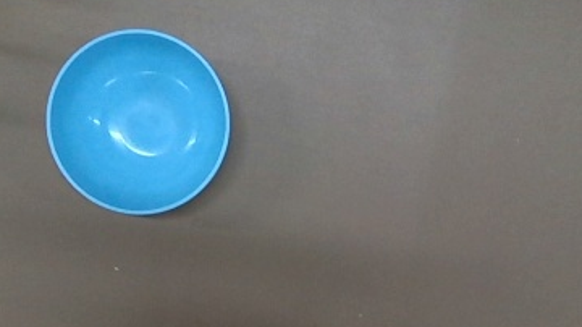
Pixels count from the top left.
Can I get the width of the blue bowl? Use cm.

13.6 cm

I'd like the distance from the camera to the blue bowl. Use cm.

49.9 cm

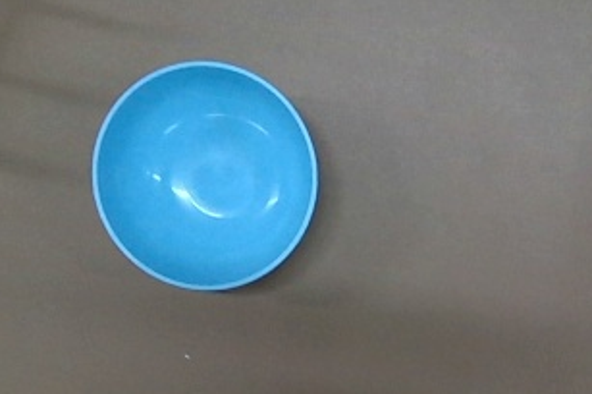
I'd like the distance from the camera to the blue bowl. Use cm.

48.4 cm

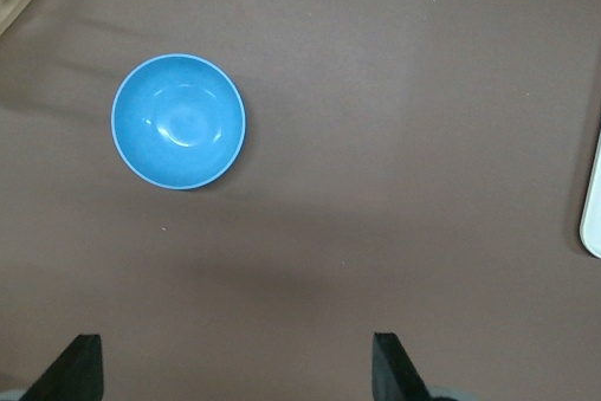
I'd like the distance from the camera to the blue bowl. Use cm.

49.8 cm

